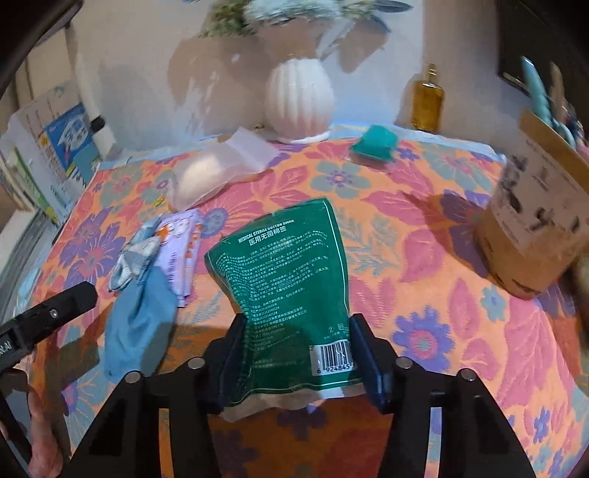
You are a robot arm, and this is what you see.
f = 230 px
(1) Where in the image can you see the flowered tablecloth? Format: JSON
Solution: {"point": [423, 257]}
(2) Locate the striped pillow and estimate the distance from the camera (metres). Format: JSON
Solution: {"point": null, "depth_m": null}
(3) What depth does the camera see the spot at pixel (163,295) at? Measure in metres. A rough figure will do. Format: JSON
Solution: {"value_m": 0.13}
